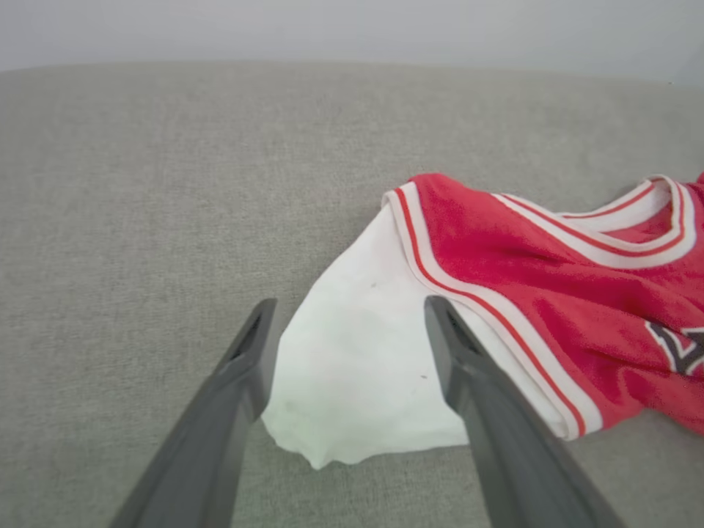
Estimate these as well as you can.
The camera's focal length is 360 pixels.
(1) If you measured straight from point (212, 25) to point (309, 143) with a ruler, what would you get? Reply in plain English.
Solution: Best guess: 0.290 m.
(2) is point (53, 474) more distant from the lens than point (136, 139)
Write 1 for yes and 0 for no.
Solution: 0
(3) Does point (32, 76) or point (212, 25) sit farther from the camera? Reply in plain English.
Solution: I'd go with point (212, 25).
(4) point (309, 143) or point (386, 351) nearer to camera
Reply in plain English.
Solution: Point (386, 351) is nearer.
(5) How far away does point (334, 371) sit from the point where this was shot? Reply in plain English.
Solution: Somewhere near 0.150 m.
